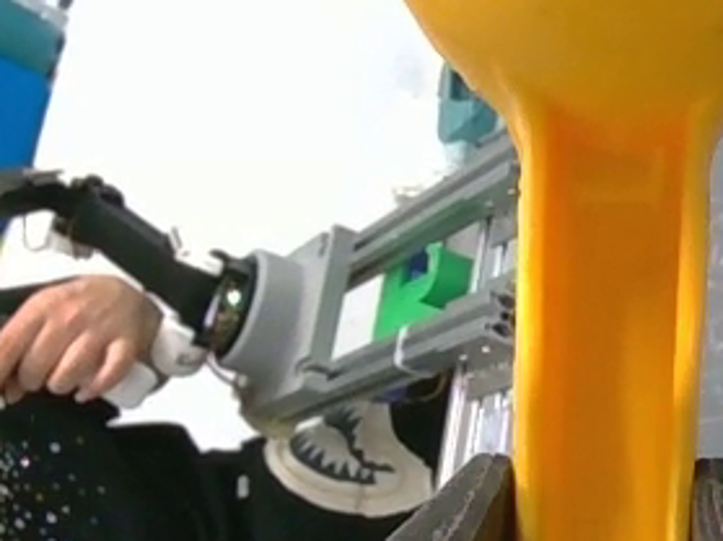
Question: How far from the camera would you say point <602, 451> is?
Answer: Point <602, 451> appears at a camera distance of 12.6cm.

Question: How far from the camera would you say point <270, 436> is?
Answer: Point <270, 436> appears at a camera distance of 107.8cm.

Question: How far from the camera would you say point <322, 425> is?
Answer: Point <322, 425> appears at a camera distance of 104.7cm.

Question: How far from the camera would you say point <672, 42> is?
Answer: Point <672, 42> appears at a camera distance of 11.3cm.

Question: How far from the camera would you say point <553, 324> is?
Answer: Point <553, 324> appears at a camera distance of 12.6cm.

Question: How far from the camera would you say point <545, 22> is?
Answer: Point <545, 22> appears at a camera distance of 11.4cm.

